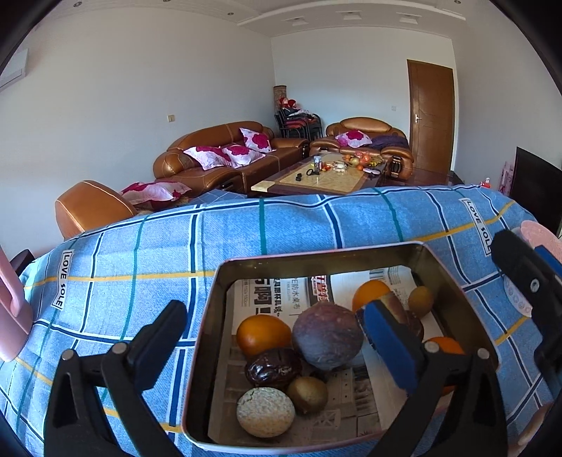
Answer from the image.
Kindly provide the distance between the purple fruit at (327, 336) and the spot at pixel (373, 381).
0.06 m
Kindly provide the distance between the spot at pixel (359, 93) and the spot at pixel (326, 172).
2.84 m
Kindly provide the distance between the spot at pixel (321, 139) and the spot at pixel (91, 264).
3.42 m
Kindly provide the distance between the spot at pixel (102, 156) and the spot at pixel (224, 127).
1.65 m
Depth reading at the purple fruit at (327, 336)?
0.12 m
Determine whether the spot at pixel (326, 172) or the spot at pixel (359, 93) is closer to the camera.
The spot at pixel (326, 172)
How much distance separates the camera from the spot at pixel (321, 139)?
3.06 m
